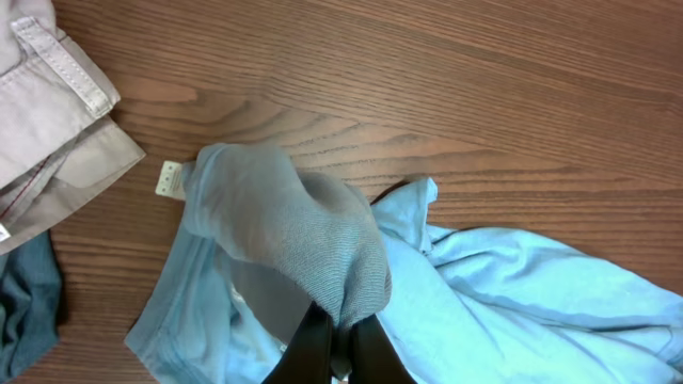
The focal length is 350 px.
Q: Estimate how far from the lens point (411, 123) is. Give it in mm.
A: 310
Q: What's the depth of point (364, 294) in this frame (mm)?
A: 91
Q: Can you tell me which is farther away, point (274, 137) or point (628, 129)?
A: point (628, 129)
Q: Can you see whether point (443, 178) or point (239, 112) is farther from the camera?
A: point (443, 178)
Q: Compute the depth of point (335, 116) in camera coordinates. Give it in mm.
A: 293
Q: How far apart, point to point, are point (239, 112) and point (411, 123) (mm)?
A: 148
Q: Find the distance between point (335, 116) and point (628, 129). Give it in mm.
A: 325
